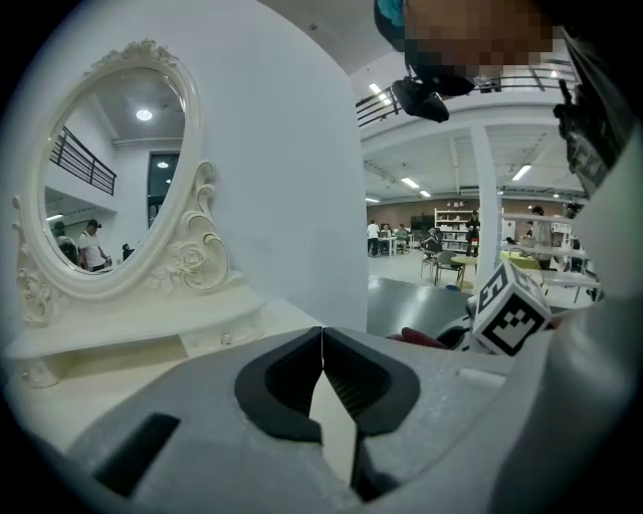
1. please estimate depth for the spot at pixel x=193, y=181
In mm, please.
219 millimeters
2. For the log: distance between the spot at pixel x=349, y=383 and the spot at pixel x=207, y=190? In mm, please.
359 millimeters
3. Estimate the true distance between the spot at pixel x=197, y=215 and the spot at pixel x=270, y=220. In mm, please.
174 millimeters
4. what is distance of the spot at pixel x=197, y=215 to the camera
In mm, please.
238 millimeters
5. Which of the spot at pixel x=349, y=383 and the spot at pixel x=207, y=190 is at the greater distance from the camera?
The spot at pixel x=207, y=190
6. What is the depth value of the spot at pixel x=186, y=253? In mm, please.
233 millimeters
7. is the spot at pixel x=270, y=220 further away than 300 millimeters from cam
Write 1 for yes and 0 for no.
1
